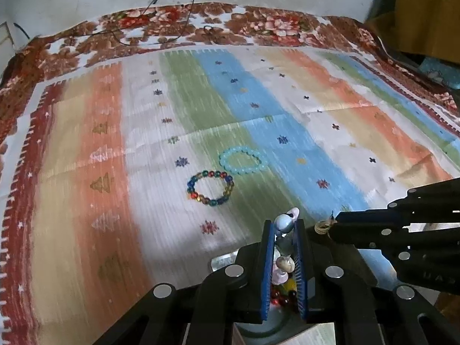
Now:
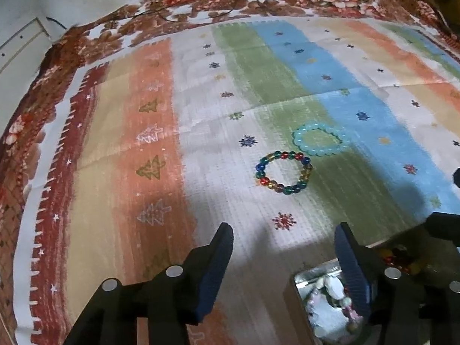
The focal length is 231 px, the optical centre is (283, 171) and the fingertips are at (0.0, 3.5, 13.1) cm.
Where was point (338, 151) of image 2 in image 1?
[257, 170]
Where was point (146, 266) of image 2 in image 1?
[100, 266]
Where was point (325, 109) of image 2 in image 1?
[249, 134]
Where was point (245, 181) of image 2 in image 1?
[178, 196]
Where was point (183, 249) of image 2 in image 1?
[129, 250]
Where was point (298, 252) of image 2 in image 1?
[220, 252]
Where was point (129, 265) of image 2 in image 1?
[86, 265]
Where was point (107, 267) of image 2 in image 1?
[68, 267]
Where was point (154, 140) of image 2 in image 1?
[104, 159]
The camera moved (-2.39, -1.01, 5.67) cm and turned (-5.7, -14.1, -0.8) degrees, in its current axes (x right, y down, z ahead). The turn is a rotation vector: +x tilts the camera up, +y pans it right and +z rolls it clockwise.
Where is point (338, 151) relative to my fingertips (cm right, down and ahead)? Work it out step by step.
In image 1: (257, 170)
Lens distortion: small
Corrected for the turn = (257, 170) rotated by (5.7, 14.1, 0.8) degrees = (314, 147)
Shift in x = 314 − 338 = -24 px
Pixels from centre = 314 − 283 = 31 px
Depth = (focal length × move right − pixels from centre × move ahead) / shift = (231 × (-2.39) − 31 × 5.67) / (-24) = (-552.09 − 175.77) / (-24) = -727.86 / (-24) = 30.3 cm
Right of the camera ≈ 7.4 cm
Down from the camera ≈ -2.7 cm
Offset = (right, down, depth) − fingertips = (7.4, -2.7, 30.3) − (0.0, 3.5, 13.1) = (7.4, -6.2, 17.2) cm
Between the fingers? no
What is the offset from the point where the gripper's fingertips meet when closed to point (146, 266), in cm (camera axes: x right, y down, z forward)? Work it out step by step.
In image 1: (100, 266)
Lens distortion: too large to triangulate
Depth by eye ≈ 18.5 cm
Right of the camera ≈ -13.5 cm
Down from the camera ≈ 9.4 cm
Offset = (right, down, depth) − fingertips = (-13.5, 9.4, 18.5) − (0.0, 3.5, 13.1) = (-13.5, 5.9, 5.4) cm
Between the fingers? no
